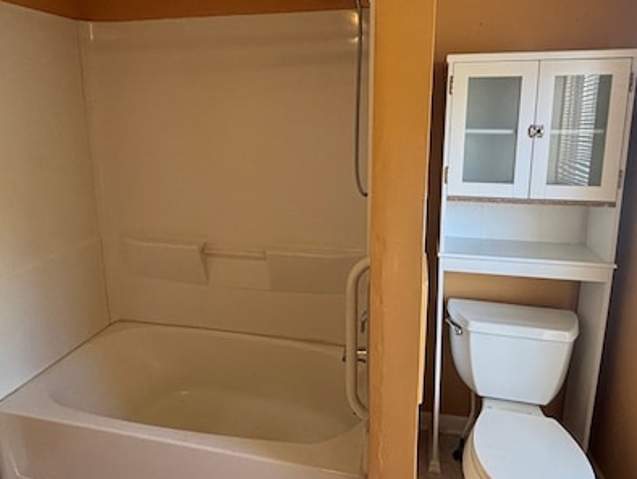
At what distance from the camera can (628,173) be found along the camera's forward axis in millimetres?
1529

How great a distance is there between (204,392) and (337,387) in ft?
2.39

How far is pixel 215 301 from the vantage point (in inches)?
91.4

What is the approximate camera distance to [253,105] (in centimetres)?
198

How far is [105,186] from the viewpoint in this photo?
7.42 feet

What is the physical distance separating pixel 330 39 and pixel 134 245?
4.73 ft

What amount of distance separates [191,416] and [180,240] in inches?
34.4

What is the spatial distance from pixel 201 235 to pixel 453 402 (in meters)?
1.47

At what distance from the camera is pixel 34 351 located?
1.98m

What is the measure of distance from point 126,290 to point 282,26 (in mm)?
1611

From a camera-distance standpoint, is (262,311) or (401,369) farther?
(262,311)

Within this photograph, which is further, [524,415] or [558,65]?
[524,415]

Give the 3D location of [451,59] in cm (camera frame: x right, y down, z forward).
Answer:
(49, -66, 148)

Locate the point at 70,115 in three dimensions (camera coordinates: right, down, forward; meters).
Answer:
(-1.20, -0.61, 2.03)

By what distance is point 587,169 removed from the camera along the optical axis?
1.50 metres

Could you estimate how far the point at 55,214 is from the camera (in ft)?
6.64

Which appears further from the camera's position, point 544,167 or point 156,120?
point 156,120

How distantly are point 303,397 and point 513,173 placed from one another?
143 cm

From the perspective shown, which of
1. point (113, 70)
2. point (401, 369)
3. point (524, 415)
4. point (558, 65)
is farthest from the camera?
point (113, 70)

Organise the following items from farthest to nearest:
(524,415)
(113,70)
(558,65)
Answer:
(113,70)
(524,415)
(558,65)

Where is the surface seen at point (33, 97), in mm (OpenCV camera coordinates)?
(-1249, -627, 1833)

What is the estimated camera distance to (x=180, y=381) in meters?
2.38

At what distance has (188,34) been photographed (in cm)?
194
